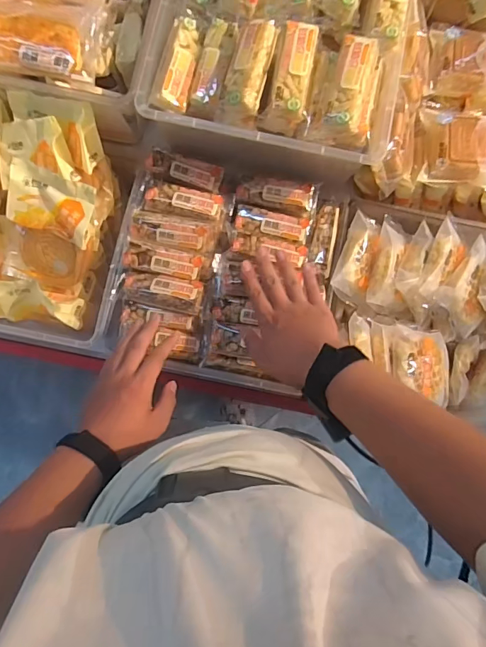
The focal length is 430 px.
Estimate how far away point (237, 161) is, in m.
0.55
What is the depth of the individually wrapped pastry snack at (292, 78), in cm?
49.2
